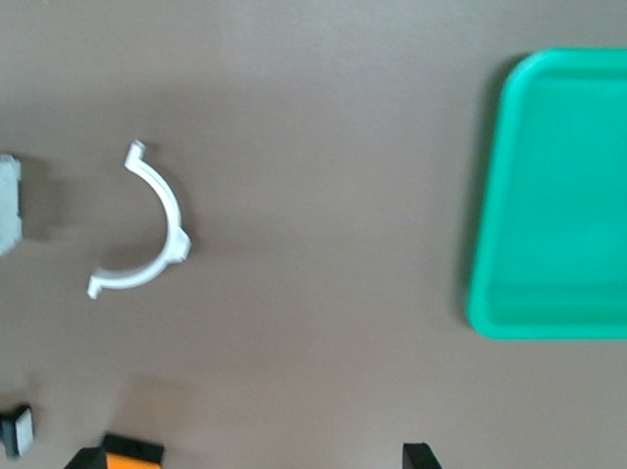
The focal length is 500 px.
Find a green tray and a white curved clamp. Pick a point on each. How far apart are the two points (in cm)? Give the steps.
Green tray: pixel (588, 247), depth ≈ 48.5 cm
White curved clamp: pixel (177, 243), depth ≈ 45.2 cm
Difference in the image plane ≈ 39.3 cm
Depth difference = 48.5 − 45.2 = 3.3 cm
Straight-line distance = √(difference in the image plane² + depth difference²) = √(39.3² + 3.3²) = 39.4 cm
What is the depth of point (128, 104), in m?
0.422
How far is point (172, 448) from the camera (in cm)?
57.3
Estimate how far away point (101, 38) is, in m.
0.401
